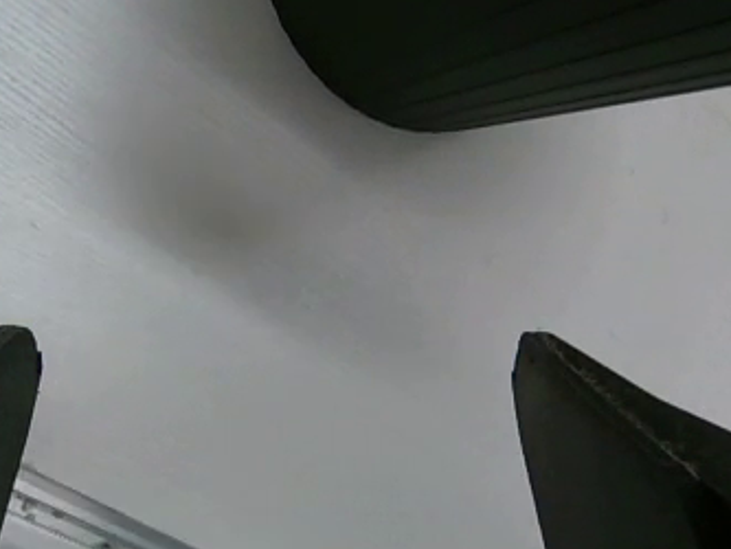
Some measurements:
Is it the case that point <1, 45> is closer to the camera than point <657, 490>?
1: No
2: Yes
1
What is the depth value of point <547, 433>?
1: 8.8 in
2: 5.3 in
2
How far back from the lens is point <293, 413>?
1: 5.5 in
2: 9.5 in
3: 16.4 in
4: 28.2 in
3
What depth would a depth sensor at the camera report for point <591, 484>?
1: 7.1 in
2: 4.5 in
2
Identify whichever of point <148, 328> and point <473, 372> lies farther from the camera.
1: point <148, 328>
2: point <473, 372>
2
Based on this photo, what's the distance between point <293, 413> and point <657, 490>?
1: 8.0 in
2: 13.0 in
3: 33.9 in
4: 21.0 in
2
